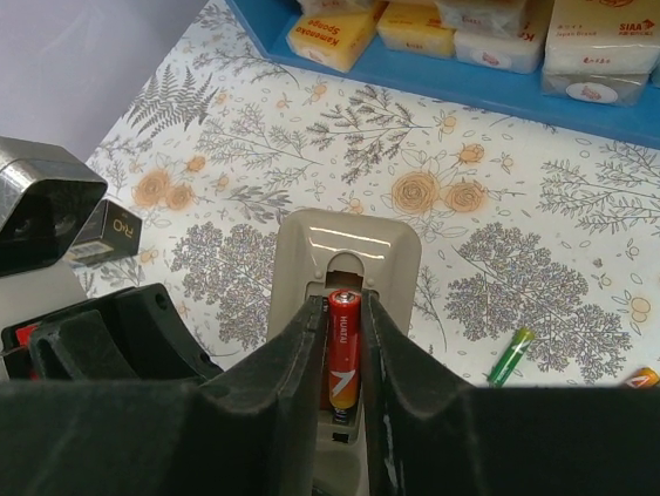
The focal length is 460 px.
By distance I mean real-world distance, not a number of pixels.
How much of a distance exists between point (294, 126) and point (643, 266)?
315mm

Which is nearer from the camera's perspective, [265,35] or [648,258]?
[648,258]

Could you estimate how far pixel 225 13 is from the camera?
557 millimetres

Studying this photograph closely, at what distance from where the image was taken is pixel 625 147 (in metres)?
0.329

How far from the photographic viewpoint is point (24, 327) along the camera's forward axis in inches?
6.07

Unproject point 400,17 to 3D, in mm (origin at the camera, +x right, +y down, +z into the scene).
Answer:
(62, -202, 399)

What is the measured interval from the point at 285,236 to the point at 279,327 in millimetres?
32

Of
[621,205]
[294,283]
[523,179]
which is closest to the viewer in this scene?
[294,283]

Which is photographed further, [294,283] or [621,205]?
[621,205]

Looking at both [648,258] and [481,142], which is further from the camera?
[481,142]

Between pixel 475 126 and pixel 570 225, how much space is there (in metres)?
0.115

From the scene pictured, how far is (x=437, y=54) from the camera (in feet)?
1.305

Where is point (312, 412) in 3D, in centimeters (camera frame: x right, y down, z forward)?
(-0.4, 3.4, 9.5)

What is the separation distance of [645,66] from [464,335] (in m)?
0.217

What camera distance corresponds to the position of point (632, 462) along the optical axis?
0.030 metres

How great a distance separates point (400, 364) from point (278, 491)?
0.037m

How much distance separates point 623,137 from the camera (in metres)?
0.328

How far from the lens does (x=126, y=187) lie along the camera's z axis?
1.653ft

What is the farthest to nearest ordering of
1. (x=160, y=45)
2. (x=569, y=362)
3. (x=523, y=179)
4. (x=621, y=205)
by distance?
(x=160, y=45) > (x=523, y=179) > (x=621, y=205) > (x=569, y=362)

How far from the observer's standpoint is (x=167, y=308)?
197 millimetres

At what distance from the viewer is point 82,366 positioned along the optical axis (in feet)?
0.458

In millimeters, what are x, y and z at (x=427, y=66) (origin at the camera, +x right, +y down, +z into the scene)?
(87, -161, 405)

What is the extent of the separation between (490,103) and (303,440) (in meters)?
0.358
